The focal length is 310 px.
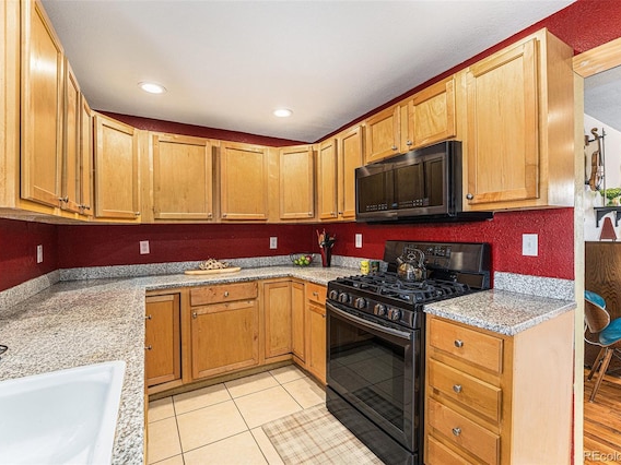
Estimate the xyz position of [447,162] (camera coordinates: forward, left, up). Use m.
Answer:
(1.90, -0.82, 0.42)

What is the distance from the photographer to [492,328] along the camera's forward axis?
4.47 feet

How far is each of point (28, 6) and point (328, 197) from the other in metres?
2.41

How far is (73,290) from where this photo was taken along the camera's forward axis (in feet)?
7.16

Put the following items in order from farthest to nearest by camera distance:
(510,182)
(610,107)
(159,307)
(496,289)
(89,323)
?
(610,107)
(159,307)
(496,289)
(510,182)
(89,323)

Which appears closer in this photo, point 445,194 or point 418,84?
point 445,194

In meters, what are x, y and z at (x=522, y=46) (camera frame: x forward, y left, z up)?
(1.61, -1.07, 0.94)

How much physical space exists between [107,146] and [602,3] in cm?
312

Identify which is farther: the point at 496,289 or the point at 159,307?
the point at 159,307

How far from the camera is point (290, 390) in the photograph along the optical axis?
2645mm

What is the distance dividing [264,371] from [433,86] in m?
2.76

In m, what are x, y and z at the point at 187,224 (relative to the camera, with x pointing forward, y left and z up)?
(3.17, 1.26, 0.08)

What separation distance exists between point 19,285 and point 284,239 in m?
2.41

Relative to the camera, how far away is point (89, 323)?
1397 mm

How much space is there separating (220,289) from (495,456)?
212cm

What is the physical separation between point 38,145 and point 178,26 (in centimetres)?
105

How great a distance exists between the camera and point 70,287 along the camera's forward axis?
2.32 metres

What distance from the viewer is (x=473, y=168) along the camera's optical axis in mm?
1838

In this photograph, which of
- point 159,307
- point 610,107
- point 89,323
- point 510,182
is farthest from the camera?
point 610,107

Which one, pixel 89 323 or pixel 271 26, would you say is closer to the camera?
pixel 89 323

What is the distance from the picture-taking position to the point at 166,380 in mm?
2479

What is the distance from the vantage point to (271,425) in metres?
2.17

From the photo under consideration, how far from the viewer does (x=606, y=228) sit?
11.2 feet
